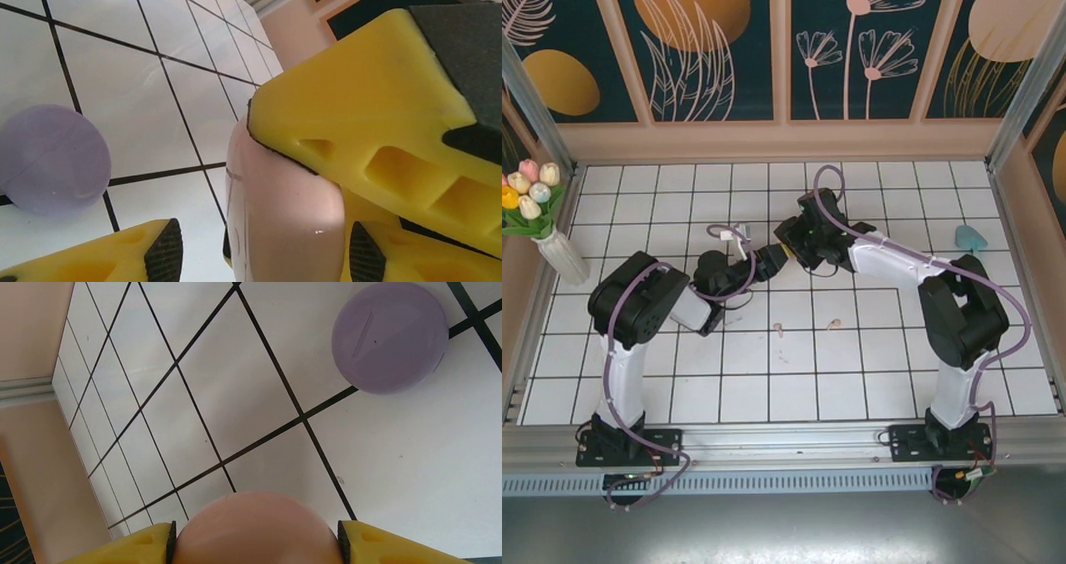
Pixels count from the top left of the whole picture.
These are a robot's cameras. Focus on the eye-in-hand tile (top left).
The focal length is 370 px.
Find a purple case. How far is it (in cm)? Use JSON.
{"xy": [50, 158], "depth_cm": 14.5}
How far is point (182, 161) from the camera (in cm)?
25.9
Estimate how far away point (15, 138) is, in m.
0.14
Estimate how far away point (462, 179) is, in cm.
6.6
